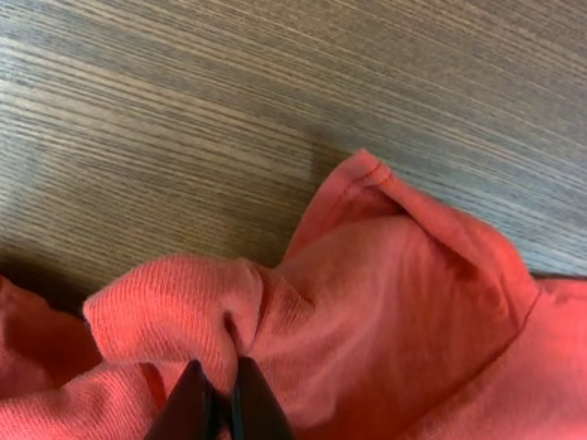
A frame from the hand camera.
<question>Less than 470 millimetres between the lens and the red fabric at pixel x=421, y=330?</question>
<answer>Yes.</answer>
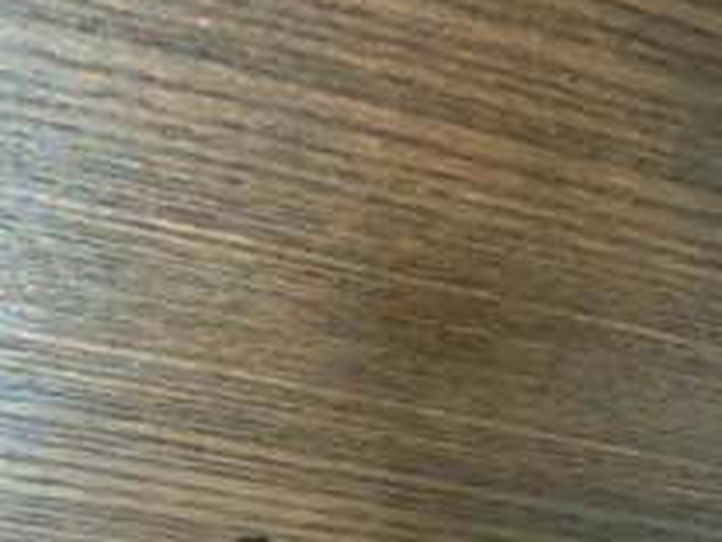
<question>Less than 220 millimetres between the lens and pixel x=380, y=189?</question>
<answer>Yes.</answer>
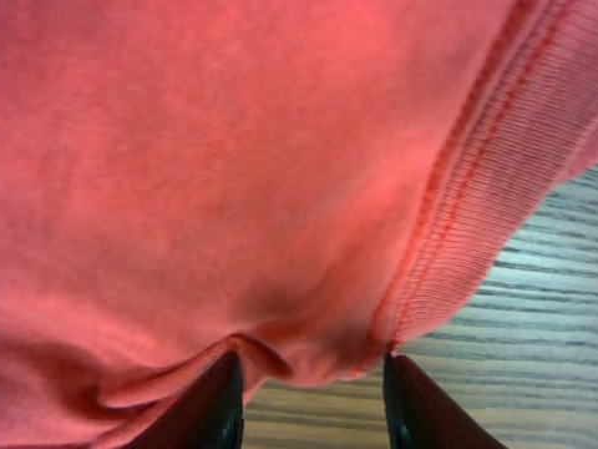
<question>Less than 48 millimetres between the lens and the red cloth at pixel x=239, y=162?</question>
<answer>No.</answer>
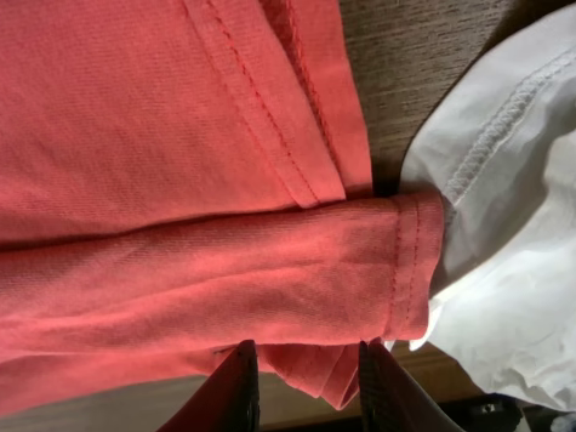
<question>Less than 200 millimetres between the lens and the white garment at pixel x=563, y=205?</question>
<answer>Yes.</answer>
